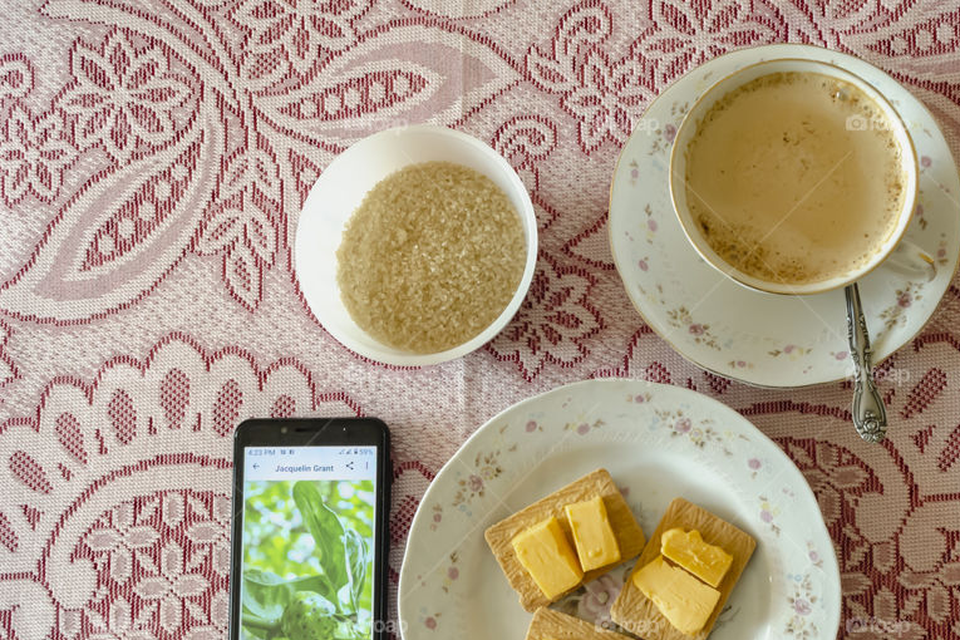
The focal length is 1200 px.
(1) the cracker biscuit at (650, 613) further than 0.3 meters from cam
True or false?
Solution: True.
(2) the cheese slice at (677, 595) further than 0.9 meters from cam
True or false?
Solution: False.
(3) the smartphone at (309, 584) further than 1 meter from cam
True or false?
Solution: False.
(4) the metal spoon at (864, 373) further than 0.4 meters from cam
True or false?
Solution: True.
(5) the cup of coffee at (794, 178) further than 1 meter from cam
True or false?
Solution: False.
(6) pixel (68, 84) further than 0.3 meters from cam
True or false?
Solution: True.
